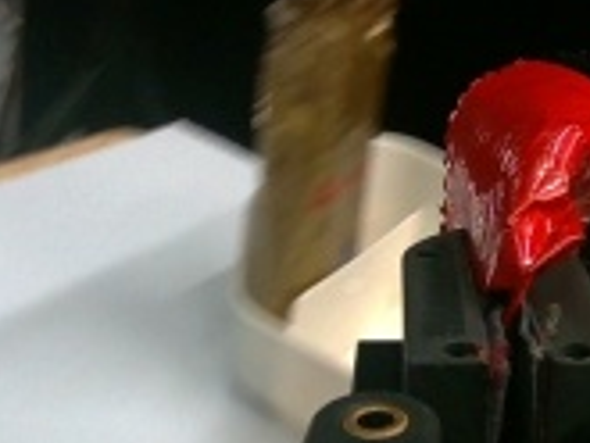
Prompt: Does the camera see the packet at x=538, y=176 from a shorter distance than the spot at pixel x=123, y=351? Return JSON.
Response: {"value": true}

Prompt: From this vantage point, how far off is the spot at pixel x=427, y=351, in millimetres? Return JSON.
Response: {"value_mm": 79}

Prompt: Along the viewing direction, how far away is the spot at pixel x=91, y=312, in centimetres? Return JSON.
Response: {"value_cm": 38}

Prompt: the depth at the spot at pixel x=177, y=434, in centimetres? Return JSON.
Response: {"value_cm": 33}

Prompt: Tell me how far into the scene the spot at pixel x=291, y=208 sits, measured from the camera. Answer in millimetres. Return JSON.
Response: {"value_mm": 308}

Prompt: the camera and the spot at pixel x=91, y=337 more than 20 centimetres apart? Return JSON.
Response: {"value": true}

